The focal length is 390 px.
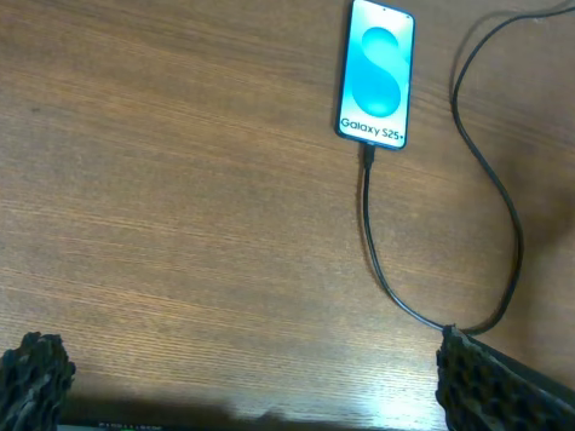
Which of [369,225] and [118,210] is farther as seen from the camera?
[369,225]

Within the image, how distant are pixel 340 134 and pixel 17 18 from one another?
302 mm

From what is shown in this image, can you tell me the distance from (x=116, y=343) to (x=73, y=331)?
0.111 feet

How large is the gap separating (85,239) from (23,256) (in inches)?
1.81

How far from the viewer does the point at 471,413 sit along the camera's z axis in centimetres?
8.7

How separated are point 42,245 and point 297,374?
0.235m

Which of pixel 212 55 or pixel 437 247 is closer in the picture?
pixel 212 55

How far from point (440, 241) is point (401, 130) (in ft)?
0.393

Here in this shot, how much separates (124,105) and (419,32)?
1.084ft

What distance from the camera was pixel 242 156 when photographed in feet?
1.170

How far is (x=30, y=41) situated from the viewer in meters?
0.310

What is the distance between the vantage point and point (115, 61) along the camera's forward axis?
33.2 centimetres

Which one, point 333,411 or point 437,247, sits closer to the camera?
point 333,411

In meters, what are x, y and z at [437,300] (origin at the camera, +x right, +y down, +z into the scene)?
(0.147, 0.084, 0.399)

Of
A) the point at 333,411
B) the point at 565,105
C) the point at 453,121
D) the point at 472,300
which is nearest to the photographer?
the point at 333,411

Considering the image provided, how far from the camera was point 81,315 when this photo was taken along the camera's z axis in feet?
0.957

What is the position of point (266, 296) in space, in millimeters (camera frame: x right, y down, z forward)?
(-19, 70, 343)

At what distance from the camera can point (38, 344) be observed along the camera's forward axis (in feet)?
0.265

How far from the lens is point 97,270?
0.301 meters

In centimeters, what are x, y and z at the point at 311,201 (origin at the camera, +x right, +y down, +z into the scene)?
(2.2, -1.3, 37.2)

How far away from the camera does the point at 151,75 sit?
34.0 cm

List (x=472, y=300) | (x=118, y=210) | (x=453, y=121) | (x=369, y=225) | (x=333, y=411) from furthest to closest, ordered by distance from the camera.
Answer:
(x=453, y=121)
(x=472, y=300)
(x=369, y=225)
(x=333, y=411)
(x=118, y=210)

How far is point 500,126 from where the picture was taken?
0.464m
